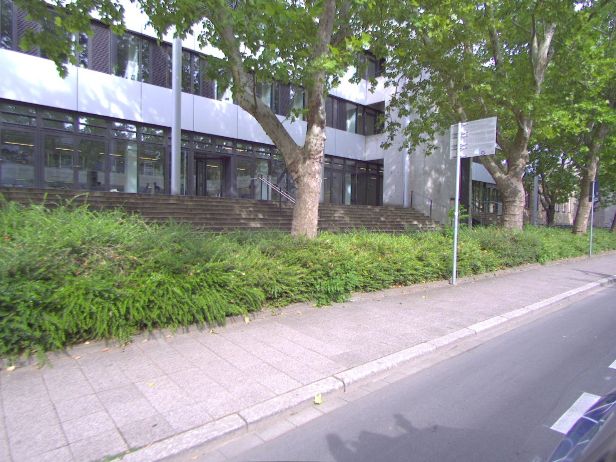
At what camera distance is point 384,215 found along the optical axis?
2014 centimetres

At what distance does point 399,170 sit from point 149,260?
2230cm

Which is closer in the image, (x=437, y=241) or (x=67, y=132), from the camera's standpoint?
(x=437, y=241)

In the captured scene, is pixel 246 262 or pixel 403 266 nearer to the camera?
pixel 246 262

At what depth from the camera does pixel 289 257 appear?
6.26 meters

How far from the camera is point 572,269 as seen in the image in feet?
39.4

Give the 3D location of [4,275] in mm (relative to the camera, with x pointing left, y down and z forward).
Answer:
(2795, 391, 3373)

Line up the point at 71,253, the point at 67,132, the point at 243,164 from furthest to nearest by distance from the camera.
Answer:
the point at 243,164
the point at 67,132
the point at 71,253

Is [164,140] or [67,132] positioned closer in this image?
[67,132]

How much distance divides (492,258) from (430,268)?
2.93 metres

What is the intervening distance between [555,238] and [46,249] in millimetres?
17707

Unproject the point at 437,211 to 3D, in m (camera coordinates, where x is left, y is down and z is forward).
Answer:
(-8.04, -1.20, 24.36)

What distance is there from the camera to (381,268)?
742 centimetres

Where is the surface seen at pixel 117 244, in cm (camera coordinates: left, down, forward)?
(223, 16, 436)

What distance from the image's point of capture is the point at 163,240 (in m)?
4.73

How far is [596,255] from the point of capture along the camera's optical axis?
1713cm

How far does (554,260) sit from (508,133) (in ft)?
17.0

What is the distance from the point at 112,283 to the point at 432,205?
22.5m

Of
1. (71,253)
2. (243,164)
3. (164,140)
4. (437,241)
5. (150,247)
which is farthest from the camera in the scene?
(243,164)

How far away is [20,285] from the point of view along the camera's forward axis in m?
3.43

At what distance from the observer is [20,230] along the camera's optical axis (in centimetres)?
402

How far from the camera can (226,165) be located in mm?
20187

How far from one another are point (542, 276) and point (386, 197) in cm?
1566
